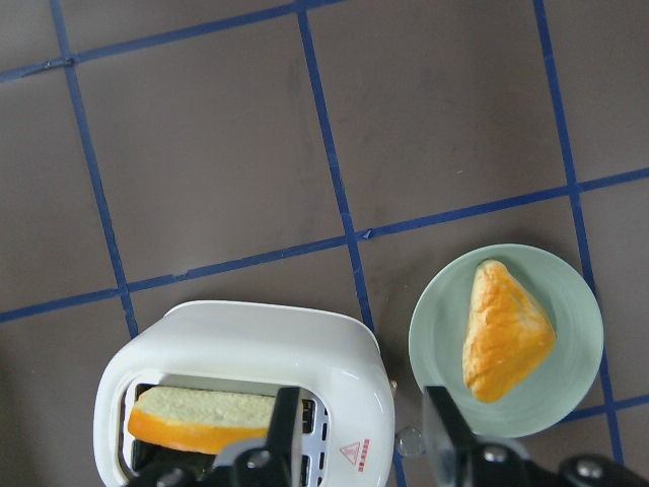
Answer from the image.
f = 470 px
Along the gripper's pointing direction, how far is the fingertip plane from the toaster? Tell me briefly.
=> 190 millimeters from the fingertips.
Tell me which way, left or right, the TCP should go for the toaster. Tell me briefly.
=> Going by the photo, left.
